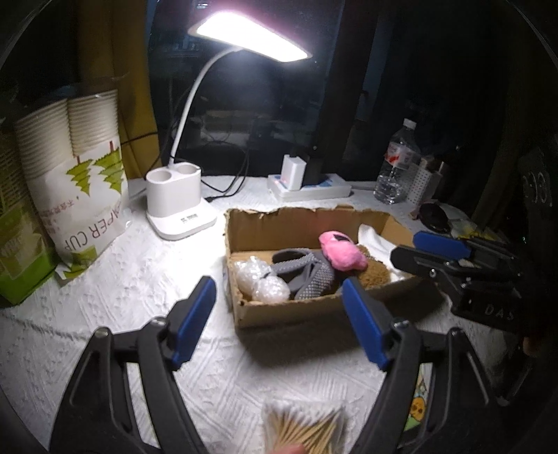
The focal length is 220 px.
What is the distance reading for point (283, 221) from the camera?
0.278 metres

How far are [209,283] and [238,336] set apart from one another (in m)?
0.120

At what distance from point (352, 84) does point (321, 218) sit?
402mm

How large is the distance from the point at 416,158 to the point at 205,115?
54.7cm

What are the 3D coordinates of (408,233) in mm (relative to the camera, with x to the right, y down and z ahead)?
(200, 12, 281)

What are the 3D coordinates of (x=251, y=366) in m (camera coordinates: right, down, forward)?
(-0.024, 0.133, 0.169)

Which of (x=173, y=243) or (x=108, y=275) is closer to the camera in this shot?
(x=108, y=275)

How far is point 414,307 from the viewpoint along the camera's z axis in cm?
25.1

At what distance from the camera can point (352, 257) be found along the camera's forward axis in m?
0.236

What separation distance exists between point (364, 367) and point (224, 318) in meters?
0.162

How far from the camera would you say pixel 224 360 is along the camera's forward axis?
6.61 inches

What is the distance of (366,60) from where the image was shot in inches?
15.57

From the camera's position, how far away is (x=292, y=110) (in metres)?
0.475

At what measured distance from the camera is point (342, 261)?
0.765ft

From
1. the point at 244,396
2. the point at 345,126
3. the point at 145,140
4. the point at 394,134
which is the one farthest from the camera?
the point at 345,126

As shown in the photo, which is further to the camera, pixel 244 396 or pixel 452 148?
pixel 452 148

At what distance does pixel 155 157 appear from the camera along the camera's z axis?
0.364 metres

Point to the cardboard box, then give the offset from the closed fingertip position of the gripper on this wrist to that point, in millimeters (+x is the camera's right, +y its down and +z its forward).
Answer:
(289,310), offset (11, 40, 46)
